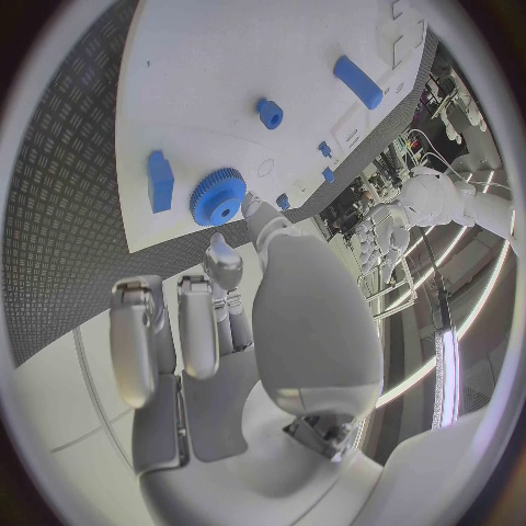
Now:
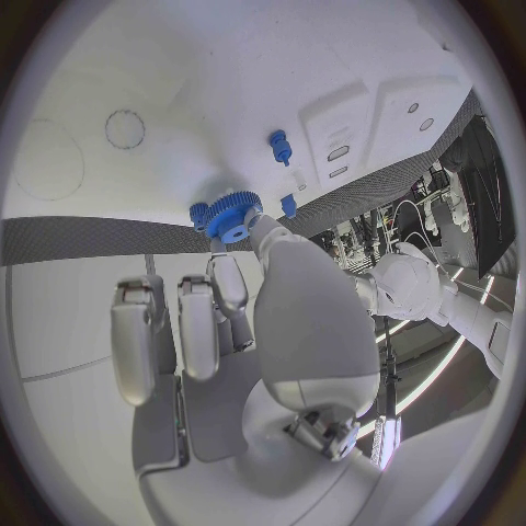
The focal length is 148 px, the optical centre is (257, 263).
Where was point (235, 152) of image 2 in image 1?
[303, 159]
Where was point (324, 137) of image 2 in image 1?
[343, 133]
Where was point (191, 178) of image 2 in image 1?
[282, 179]
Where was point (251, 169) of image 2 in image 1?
[309, 163]
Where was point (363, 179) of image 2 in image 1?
[370, 133]
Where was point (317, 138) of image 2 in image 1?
[339, 135]
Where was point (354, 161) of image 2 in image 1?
[361, 131]
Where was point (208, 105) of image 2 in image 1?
[297, 145]
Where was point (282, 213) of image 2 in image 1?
[323, 180]
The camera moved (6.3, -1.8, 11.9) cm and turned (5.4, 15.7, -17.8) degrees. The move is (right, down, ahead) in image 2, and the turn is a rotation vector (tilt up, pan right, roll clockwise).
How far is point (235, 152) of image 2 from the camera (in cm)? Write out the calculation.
Same point in image 1: (303, 159)
Lens distortion: too large to triangulate
Depth by eye ≈ 10.4 cm
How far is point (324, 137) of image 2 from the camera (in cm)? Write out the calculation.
Same point in image 1: (343, 133)
Lens distortion: too large to triangulate
Depth by eye ≈ 9.9 cm
